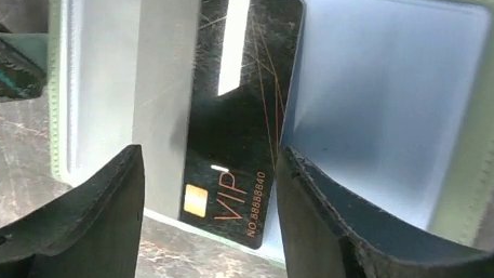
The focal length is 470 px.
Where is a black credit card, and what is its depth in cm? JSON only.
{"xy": [250, 21], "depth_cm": 14.6}
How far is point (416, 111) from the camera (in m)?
0.135
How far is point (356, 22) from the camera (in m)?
0.134
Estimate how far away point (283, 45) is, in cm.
14.3
